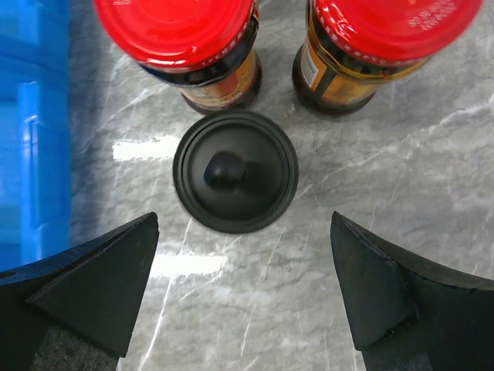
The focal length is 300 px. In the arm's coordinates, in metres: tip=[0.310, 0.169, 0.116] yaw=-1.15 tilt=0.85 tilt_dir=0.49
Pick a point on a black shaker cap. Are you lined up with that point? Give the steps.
Black shaker cap: pixel (235, 171)
Where the gripper would land if lowered straight down: (242, 221)
Gap right in the picture ~ 0.003 m
Gap up in the picture ~ 0.024 m
Picture right, in the arm's axes = (cos(yaw), sin(yaw)) = (cos(-1.15), sin(-1.15)) = (0.408, -0.913)
Picture up, in the arm's axes = (-sin(yaw), cos(yaw)) = (0.913, 0.408)
Move = gap right * picture right + gap up * picture up = 0.003 * (0.408, -0.913) + 0.024 * (0.913, 0.408) = (0.023, 0.007) m
Goal = tip + move = (0.310, 0.169) + (0.023, 0.007) = (0.333, 0.176) m
Length of the move = sqrt(0.023**2 + 0.007**2) = 0.024 m
Lined up (within 0.02 m)? 0.024 >= 0.02, so no
